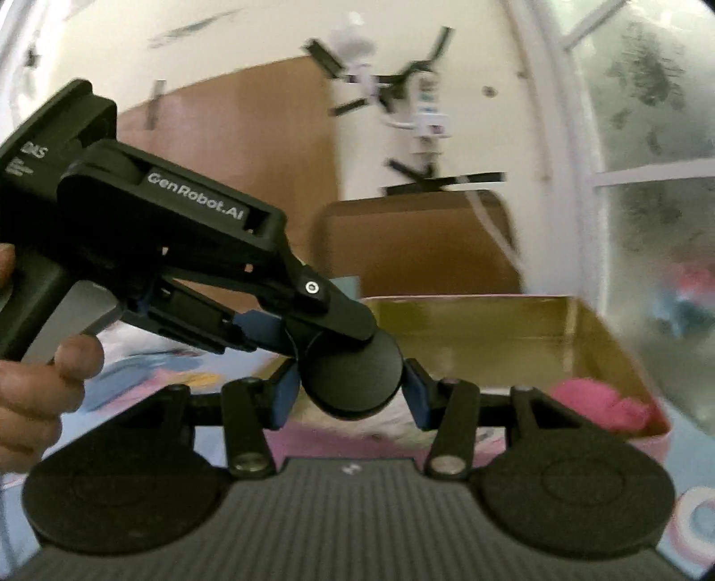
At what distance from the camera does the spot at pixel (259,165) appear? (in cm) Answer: Approximately 56.4 centimetres.
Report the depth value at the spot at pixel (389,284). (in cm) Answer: Approximately 56.3 centimetres.
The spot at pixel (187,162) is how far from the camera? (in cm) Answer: Approximately 57.7 centimetres.
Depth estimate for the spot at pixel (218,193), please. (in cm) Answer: Approximately 10.3 centimetres.
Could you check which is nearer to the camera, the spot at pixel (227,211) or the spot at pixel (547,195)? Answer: The spot at pixel (227,211).
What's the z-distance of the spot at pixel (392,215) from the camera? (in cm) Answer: Approximately 54.8 centimetres.
